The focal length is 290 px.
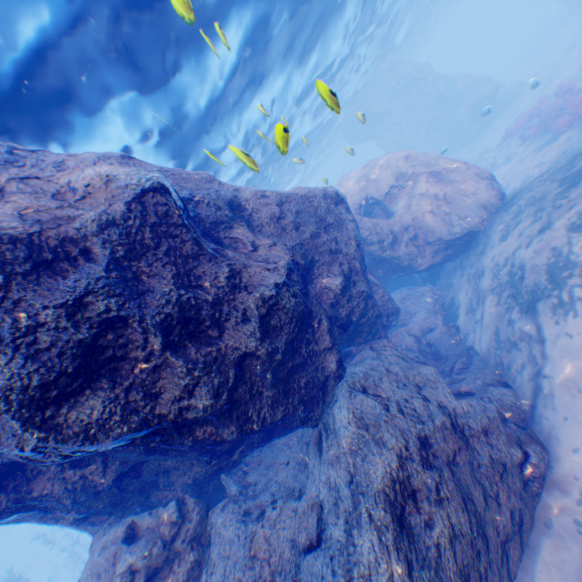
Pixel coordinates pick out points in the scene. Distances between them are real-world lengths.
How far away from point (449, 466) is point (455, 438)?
1.75ft

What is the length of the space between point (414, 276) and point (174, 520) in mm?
12609

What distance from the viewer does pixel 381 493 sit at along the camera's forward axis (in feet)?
13.6

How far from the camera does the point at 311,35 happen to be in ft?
48.7

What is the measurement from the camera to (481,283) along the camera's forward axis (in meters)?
9.01

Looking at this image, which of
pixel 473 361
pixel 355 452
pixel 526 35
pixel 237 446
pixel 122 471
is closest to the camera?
pixel 355 452

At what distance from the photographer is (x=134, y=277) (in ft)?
13.2

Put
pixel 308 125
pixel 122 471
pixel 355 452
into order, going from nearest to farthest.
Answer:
pixel 355 452 < pixel 122 471 < pixel 308 125

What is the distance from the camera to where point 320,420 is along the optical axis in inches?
220

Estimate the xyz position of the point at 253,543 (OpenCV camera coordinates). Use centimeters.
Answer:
(-59, 395, 455)

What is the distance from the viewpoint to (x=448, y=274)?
11891mm

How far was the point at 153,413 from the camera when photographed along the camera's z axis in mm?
3543

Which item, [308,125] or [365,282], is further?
[308,125]

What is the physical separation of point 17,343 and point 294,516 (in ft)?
14.6

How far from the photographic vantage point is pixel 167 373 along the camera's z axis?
3.83 meters

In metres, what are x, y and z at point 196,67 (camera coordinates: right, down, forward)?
(-3.18, -7.55, 9.84)

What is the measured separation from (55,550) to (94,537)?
6185 cm

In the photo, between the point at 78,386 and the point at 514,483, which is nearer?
the point at 78,386

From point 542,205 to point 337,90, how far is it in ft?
78.6

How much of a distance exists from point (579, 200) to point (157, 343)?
9.07 metres

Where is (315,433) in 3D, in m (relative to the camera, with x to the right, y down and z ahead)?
(0.47, 2.76, 5.64)

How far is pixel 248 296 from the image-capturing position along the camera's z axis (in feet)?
15.8

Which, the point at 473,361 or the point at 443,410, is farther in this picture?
the point at 473,361
